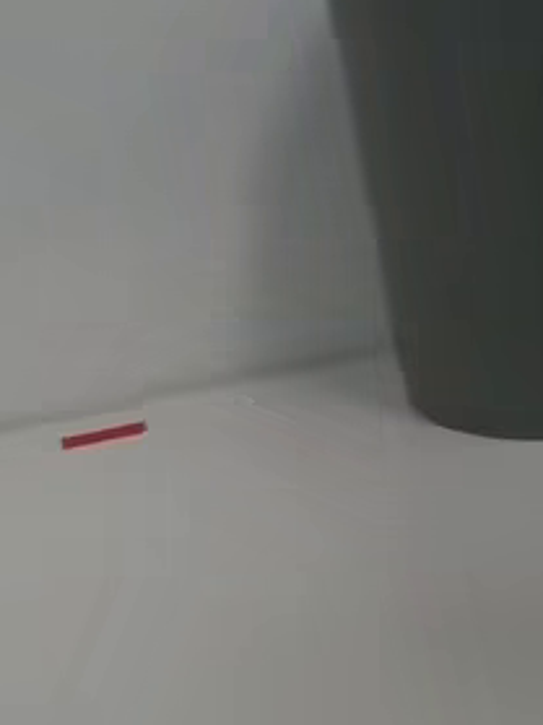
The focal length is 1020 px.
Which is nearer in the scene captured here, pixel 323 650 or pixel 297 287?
pixel 323 650

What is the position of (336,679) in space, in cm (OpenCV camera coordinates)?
(2.0, 10.1, 31.6)

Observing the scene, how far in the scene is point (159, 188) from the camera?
0.57 meters

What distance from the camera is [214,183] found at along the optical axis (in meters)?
0.58

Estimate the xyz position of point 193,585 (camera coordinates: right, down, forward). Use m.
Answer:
(-0.030, 0.086, 0.390)

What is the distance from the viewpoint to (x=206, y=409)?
0.58m

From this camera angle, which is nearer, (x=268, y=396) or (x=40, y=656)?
(x=40, y=656)

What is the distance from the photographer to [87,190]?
1.866ft

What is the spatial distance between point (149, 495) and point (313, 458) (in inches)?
3.11

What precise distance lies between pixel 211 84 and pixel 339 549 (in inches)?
10.96

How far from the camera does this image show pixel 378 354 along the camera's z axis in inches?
24.59

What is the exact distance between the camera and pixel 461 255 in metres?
0.46

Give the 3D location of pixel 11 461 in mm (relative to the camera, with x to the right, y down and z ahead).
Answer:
(-135, 53, 552)

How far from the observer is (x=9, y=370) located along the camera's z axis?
0.59 metres

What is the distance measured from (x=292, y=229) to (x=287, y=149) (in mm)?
43

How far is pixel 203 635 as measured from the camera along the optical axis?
35.6 cm

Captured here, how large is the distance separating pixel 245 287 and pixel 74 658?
0.29 m

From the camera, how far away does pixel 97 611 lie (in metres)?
0.39

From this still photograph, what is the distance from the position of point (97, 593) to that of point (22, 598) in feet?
0.10

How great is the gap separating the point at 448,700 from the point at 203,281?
345 millimetres

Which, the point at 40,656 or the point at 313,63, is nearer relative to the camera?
the point at 40,656
